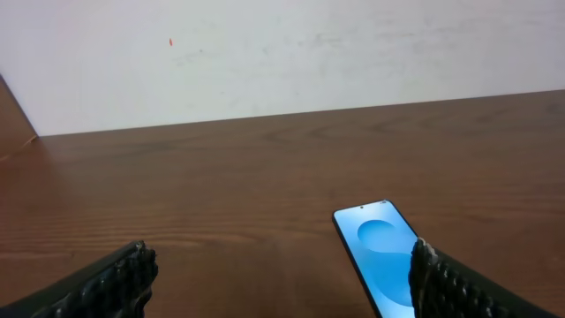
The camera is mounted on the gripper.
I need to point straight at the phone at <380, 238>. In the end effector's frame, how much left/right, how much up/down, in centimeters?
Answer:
Right 9.9 cm, down 13.2 cm.
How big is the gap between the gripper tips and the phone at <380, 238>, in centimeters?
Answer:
About 23.1 cm.
